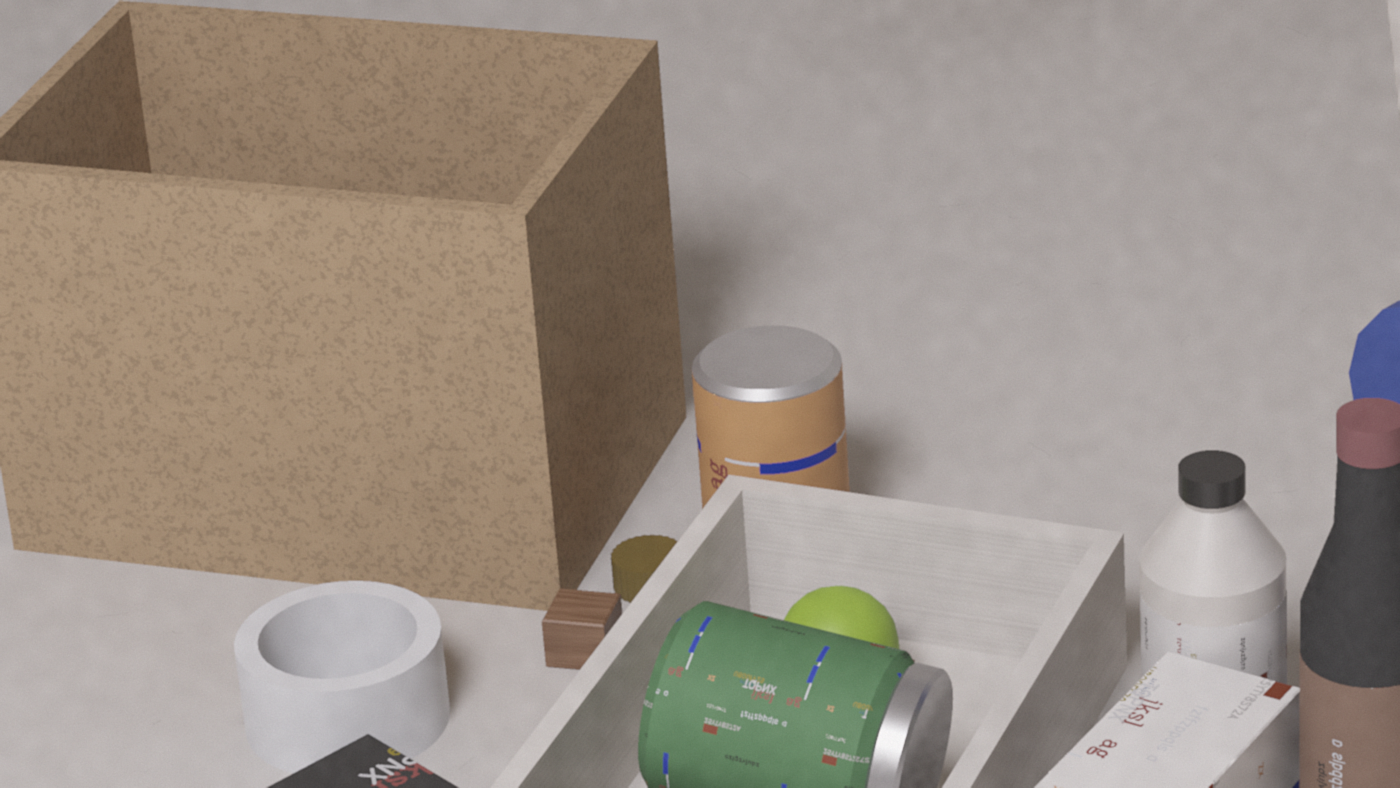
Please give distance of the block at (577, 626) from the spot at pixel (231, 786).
About 0.18 meters, straight-line.
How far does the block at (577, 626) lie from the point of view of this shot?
It's about 2.15 meters away.
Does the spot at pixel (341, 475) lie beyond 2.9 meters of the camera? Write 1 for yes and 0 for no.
0
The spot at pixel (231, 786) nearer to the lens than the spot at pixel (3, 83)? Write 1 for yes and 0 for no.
1
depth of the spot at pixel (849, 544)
It's roughly 2.14 meters from the lens.
